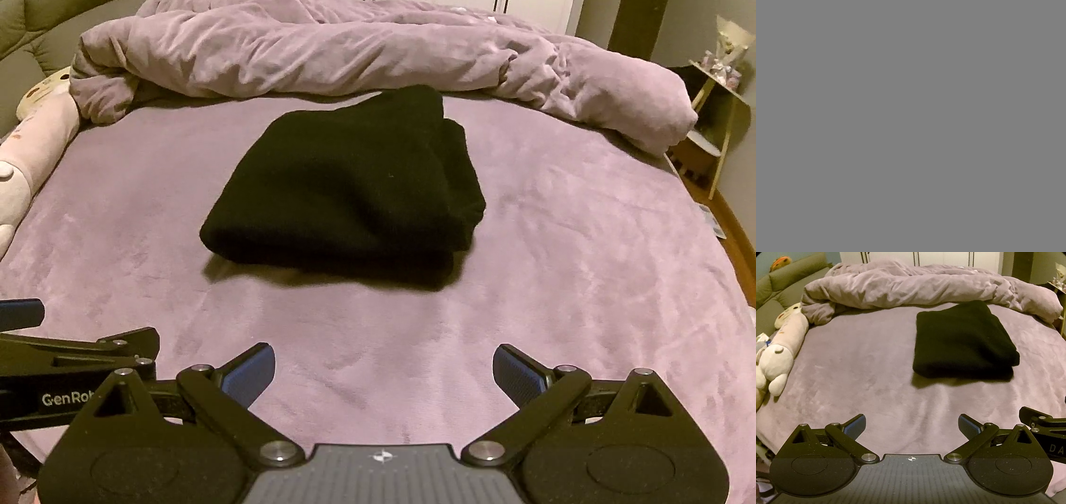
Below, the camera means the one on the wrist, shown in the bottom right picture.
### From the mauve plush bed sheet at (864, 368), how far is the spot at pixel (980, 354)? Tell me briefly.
About 30.8 centimetres.

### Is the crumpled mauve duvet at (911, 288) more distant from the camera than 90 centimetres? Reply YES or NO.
NO

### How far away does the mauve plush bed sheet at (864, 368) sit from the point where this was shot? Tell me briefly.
39.9 centimetres.

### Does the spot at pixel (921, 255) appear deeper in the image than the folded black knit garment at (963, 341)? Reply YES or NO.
YES

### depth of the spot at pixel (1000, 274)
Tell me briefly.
Somewhere near 147.3 centimetres.

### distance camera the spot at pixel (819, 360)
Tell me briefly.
44.8 centimetres from the camera.

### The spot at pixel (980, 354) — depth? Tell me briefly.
Roughly 30.7 centimetres.

